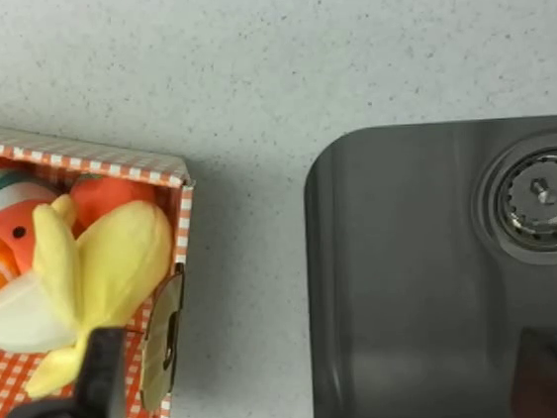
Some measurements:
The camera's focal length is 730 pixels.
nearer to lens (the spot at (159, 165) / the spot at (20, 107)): The spot at (159, 165).
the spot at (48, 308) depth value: 38.6 cm.
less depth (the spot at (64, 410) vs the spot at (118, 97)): The spot at (64, 410).
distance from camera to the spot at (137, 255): 38.2 cm.
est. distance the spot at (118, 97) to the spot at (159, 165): 8.6 cm.
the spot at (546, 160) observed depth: 63.2 cm.
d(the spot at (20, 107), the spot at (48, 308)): 15.5 cm.
